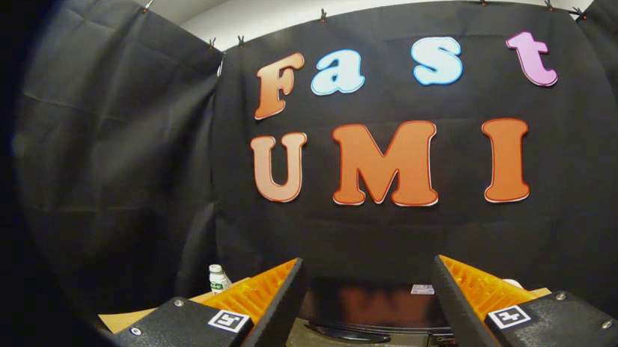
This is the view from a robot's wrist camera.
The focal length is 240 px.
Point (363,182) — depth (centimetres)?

Approx. 74.9 centimetres

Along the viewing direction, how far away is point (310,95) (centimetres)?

Approx. 87.7 centimetres

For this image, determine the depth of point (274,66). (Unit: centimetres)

Approx. 99.0 centimetres

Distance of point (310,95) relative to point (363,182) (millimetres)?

Approx. 424 millimetres

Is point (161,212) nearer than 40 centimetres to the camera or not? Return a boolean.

False

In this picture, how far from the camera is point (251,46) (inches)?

Approx. 43.3 inches

